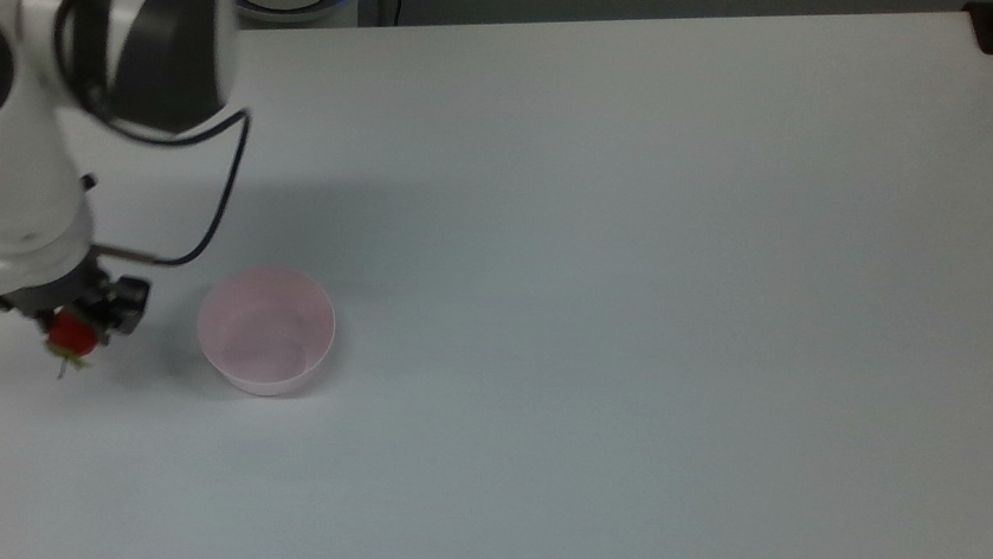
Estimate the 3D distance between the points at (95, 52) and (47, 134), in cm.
5.9
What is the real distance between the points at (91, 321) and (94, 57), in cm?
25.2
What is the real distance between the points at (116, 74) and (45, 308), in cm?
19.7
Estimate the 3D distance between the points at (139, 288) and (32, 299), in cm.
8.5
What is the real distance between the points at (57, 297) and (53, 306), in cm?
1.4
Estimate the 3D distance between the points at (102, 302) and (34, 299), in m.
0.109
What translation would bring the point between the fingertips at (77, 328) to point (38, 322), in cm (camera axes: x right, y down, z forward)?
-2.3, -0.2, -2.9
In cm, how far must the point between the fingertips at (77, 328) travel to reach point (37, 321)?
4.0
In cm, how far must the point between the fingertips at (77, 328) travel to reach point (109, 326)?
5.3
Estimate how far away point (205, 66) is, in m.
0.594
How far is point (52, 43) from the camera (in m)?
0.582
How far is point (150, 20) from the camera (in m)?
0.577
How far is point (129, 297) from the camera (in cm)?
76.8
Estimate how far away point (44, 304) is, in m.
0.721
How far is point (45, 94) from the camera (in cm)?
55.4
